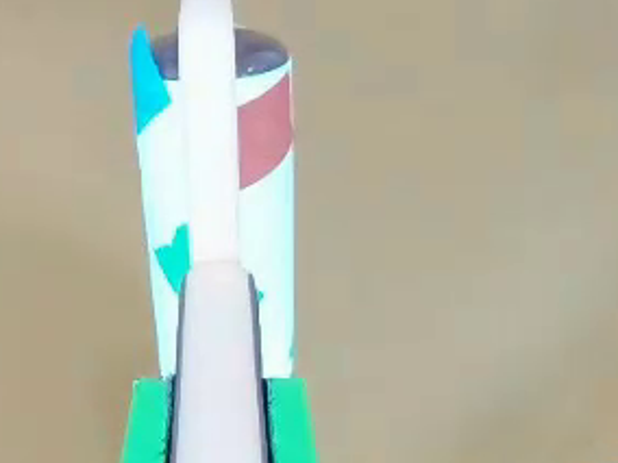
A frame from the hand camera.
**The surface at (88,374) is how far from the camera?**
49 cm.

**What's the camera's distance to the surface at (608,153)?**
56 cm.

**how far away is the surface at (486,240) from the camera in this shot**
55 cm.

**Quick one: the surface at (27,448) nearer the lens than the surface at (453,429)? Yes or no?**
Yes.

**Guess how far the surface at (532,305) is from the lens.**
57 cm.

**How far back from the lens is the surface at (312,403)?**
54 cm.

